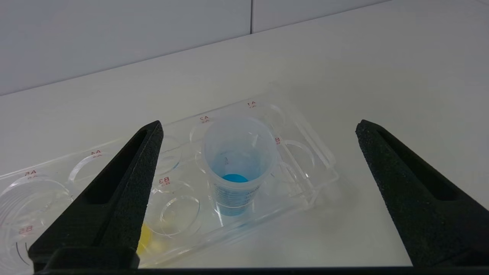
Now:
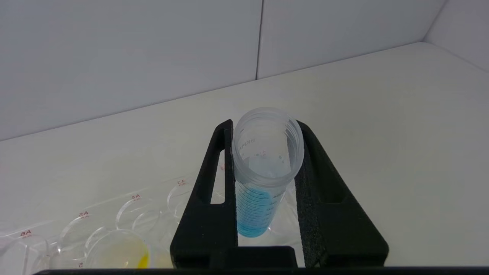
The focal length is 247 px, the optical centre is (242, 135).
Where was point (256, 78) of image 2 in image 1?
[250, 32]
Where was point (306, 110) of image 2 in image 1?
[304, 68]
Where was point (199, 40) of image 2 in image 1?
out of view
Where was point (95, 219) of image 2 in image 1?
[48, 177]
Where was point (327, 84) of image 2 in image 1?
[329, 42]
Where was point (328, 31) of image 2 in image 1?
out of view
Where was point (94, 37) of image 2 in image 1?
out of view
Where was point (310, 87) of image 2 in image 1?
[310, 44]
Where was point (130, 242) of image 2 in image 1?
hidden
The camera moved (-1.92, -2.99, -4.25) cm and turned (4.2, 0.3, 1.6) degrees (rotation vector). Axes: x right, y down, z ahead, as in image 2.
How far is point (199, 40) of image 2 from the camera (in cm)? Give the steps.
Match in image 1: out of view, so can't triangulate
Depth by eye ≈ 32.9 cm
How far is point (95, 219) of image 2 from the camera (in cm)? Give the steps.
Match in image 1: (48, 177)
Lens distortion: small
Corrected for the turn = (48, 177) rotated by (-4.2, -0.3, -1.6) degrees = (44, 202)
Parallax in x = 44 − 95 = -51 px
Pixels from centre = 44 − 242 = -198 px
Depth = (focal length × move right − pixels from centre × move ahead) / parallax = (247 × (-1.92) − (-198) × (-4.25)) / (-51) = (-474.24 − 841.5) / (-51) = -1315.74 / (-51) = 25.8 cm
